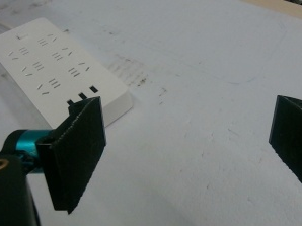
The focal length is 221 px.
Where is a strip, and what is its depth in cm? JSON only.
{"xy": [56, 71], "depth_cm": 25.8}
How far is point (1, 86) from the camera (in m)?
0.288
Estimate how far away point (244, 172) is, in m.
0.211
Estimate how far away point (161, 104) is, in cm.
26.3
